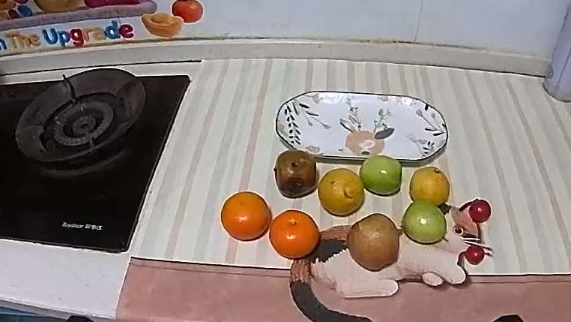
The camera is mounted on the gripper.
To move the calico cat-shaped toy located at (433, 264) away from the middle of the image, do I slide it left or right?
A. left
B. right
B.
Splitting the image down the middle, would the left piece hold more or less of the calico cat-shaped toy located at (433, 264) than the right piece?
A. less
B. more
A.
